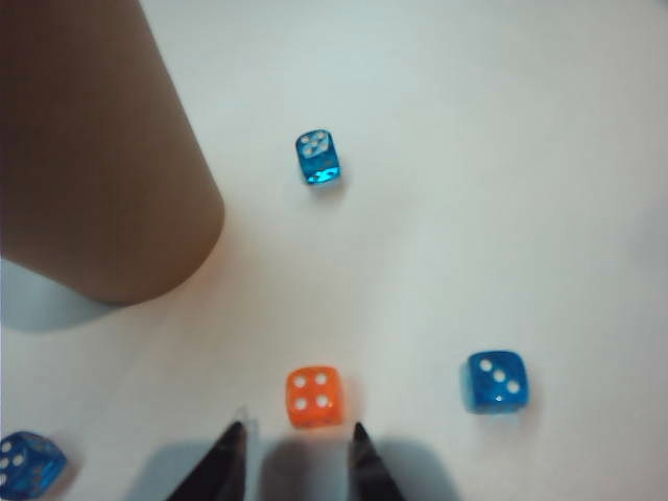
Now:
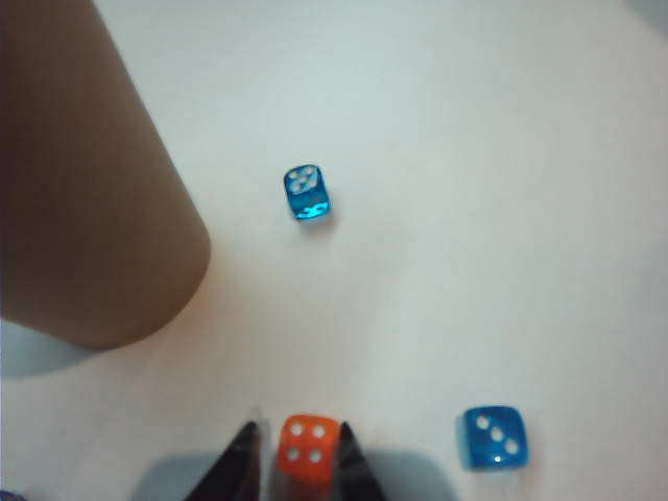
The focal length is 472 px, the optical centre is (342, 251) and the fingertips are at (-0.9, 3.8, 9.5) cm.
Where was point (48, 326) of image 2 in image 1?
[64, 277]
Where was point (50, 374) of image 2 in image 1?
[67, 329]
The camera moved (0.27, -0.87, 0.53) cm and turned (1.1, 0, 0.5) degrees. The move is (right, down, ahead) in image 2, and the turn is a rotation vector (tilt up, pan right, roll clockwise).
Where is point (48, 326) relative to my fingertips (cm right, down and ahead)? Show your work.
In image 1: (64, 277)
Lens distortion: small
Corrected for the turn = (64, 277) rotated by (-1.1, 0, -0.5) degrees = (64, 289)
Shift in y = 289 - 326 = -37 px
Pixels from centre = 289 - 251 = 38 px
Depth = (focal length * move down - pixels from centre * move ahead) / shift = (472 * (-0.87) - 38 * 0.53) / (-37) = (-410.64 - 20.14) / (-37) = -430.78 / (-37) = 11.6 cm
Right of the camera = (x - centre x) * depth / focal length = (48 - 342) * 11.6 / 472 = -7.2 cm
Down from the camera = (y - centre y) * depth / focal length = (326 - 251) * 11.6 / 472 = 1.8 cm
From the fingertips = (right, down, depth) - fingertips = (-7.2, 1.8, 11.6) - (-0.9, 3.8, 9.5) = (-6.3, -2.0, 2.1) cm
Between the fingers? no
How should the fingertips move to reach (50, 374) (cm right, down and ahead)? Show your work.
In image 1: (67, 329)
Lens distortion: small
Corrected for the turn = (67, 329) rotated by (-1.1, 0, -0.5) degrees = (67, 341)
Shift in y = 341 - 374 = -33 px
Pixels from centre = 341 - 251 = 90 px
Depth = (focal length * move down - pixels from centre * move ahead) / shift = (472 * (-0.87) - 90 * 0.53) / (-33) = (-410.64 - 47.7) / (-33) = -458.34 / (-33) = 13.9 cm
Right of the camera = (x - centre x) * depth / focal length = (50 - 342) * 13.9 / 472 = -8.6 cm
Down from the camera = (y - centre y) * depth / focal length = (374 - 251) * 13.9 / 472 = 3.6 cm
From the fingertips = (right, down, depth) - fingertips = (-8.6, 3.6, 13.9) - (-0.9, 3.8, 9.5) = (-7.7, -0.2, 4.4) cm
Between the fingers? no
